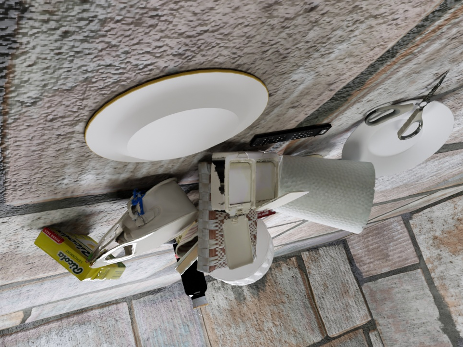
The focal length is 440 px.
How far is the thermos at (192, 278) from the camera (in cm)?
118.8
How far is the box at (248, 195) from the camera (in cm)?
69.6
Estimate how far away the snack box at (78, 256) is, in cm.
87.1
